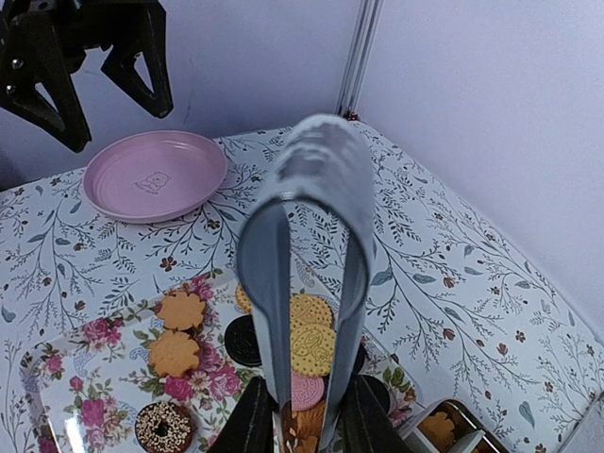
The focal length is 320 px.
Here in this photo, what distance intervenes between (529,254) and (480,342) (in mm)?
228

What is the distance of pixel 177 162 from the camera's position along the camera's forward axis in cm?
43.3

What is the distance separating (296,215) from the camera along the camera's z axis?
40.2cm

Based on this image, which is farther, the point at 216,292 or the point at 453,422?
the point at 216,292

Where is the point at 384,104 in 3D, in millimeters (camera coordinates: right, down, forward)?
(168, -247, 617)

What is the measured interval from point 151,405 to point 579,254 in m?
0.553

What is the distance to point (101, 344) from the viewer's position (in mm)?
233

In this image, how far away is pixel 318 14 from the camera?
1.701 ft

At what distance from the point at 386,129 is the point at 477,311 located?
1.393 ft

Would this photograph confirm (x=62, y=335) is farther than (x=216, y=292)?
No

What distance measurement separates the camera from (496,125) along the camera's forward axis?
1.404 feet

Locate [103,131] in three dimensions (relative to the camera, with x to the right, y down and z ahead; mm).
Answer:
(-334, -155, 453)

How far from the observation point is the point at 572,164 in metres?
0.338

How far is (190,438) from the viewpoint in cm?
18.6

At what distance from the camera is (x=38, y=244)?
0.292 m

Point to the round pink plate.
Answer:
[156,174]

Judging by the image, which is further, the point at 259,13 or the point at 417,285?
the point at 259,13

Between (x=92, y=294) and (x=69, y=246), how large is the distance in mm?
80
